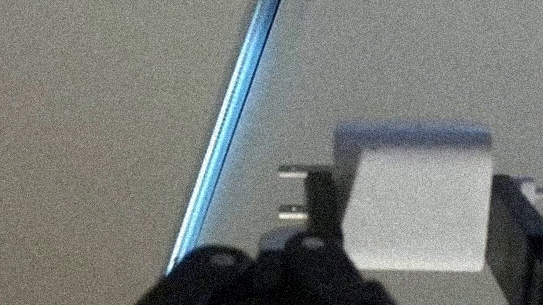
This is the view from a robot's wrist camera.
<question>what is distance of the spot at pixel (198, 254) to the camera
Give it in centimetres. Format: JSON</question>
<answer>{"result_cm": 12.0}</answer>
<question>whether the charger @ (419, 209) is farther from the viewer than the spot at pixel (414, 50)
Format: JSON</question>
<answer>{"result": false}</answer>
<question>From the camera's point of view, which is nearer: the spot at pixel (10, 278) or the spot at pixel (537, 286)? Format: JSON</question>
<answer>{"result": "spot at pixel (537, 286)"}</answer>
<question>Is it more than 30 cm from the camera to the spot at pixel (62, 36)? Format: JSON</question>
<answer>{"result": true}</answer>
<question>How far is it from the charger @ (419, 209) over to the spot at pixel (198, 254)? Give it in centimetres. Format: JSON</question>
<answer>{"result_cm": 6.3}</answer>
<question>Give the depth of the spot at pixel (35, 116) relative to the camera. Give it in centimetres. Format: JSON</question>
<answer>{"result_cm": 69.1}</answer>
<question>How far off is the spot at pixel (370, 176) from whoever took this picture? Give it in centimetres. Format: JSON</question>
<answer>{"result_cm": 15.3}</answer>
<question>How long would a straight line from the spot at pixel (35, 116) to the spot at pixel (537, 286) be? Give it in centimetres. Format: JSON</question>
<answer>{"result_cm": 65.0}</answer>
